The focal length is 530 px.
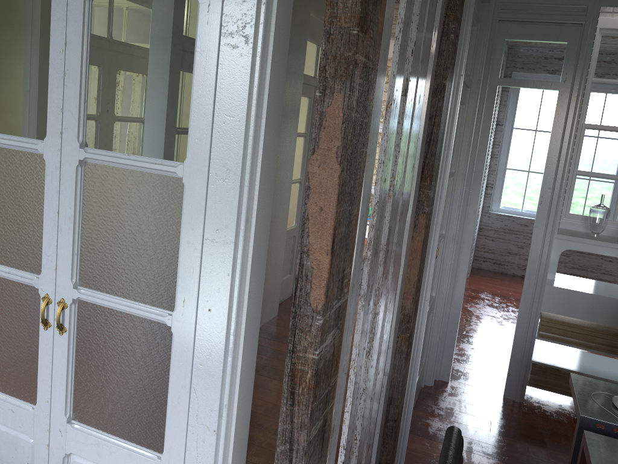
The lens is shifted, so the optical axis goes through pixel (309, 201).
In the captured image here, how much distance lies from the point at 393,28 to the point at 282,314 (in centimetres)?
383

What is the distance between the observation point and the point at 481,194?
6626mm

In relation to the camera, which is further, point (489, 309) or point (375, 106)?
point (489, 309)

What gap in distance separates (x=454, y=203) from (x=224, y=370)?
8.21 feet

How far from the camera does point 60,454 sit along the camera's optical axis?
174 cm

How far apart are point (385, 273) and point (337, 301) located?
2.31 feet

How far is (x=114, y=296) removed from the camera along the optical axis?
5.28ft

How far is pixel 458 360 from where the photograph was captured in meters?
4.29

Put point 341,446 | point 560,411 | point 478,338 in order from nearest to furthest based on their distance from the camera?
point 341,446 < point 560,411 < point 478,338

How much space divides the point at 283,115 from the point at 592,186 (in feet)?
7.64

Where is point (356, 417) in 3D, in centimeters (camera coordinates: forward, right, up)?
(176, 16, -71)

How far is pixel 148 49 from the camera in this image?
1473 millimetres

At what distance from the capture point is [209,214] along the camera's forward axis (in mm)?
1426

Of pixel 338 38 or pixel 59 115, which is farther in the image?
pixel 59 115

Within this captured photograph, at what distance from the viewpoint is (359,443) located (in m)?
1.88

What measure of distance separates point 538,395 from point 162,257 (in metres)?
3.35

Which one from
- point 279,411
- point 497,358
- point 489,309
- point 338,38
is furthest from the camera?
point 489,309

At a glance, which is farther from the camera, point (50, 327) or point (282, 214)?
point (282, 214)

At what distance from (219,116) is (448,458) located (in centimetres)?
101

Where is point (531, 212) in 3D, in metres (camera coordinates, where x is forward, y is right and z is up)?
(7.25, 3.02, -0.15)

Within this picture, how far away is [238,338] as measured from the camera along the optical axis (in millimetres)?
1472

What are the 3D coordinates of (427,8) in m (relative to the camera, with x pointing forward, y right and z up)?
(1.78, 0.39, 0.64)

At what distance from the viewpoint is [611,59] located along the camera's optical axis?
3.63 meters
